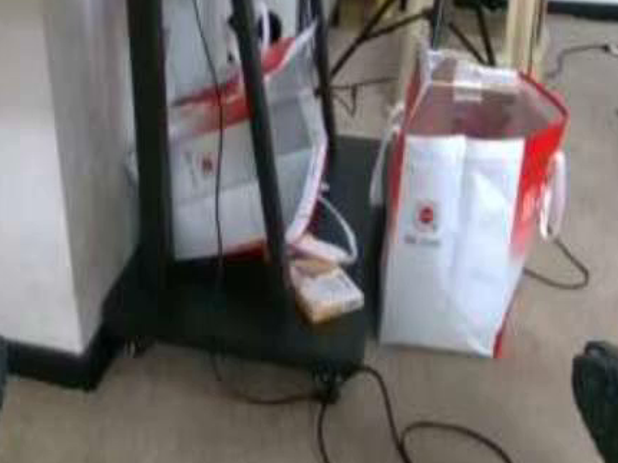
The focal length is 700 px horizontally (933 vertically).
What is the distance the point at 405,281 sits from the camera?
3.677ft

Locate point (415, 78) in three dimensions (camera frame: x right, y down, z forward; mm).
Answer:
(176, -188, 1213)

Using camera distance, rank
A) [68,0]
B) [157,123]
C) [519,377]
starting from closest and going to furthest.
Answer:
[68,0], [157,123], [519,377]

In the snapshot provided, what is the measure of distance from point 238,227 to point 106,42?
0.28 meters

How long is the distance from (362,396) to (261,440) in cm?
17.3

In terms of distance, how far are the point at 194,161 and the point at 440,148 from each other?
363 millimetres

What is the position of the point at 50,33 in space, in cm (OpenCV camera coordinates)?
(-32.3, -18.6, 86.7)

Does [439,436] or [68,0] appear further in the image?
[439,436]

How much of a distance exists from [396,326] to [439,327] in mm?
68

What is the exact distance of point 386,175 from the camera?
1229 mm

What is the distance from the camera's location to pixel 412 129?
1.06 metres

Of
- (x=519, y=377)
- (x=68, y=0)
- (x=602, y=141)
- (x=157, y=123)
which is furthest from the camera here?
(x=602, y=141)

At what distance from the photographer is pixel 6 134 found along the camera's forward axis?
2.988 feet

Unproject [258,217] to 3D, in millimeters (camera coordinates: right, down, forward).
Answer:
(-76, -14, 1072)

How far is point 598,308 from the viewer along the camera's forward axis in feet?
4.25

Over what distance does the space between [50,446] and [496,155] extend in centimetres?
71.9

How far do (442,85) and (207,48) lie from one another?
0.39 metres

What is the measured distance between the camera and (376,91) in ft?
6.88

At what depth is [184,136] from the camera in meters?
1.05

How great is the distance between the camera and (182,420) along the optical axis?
99.8 centimetres

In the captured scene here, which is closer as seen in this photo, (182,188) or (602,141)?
(182,188)

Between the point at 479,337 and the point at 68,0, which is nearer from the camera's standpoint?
the point at 68,0

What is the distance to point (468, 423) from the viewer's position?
1.04m
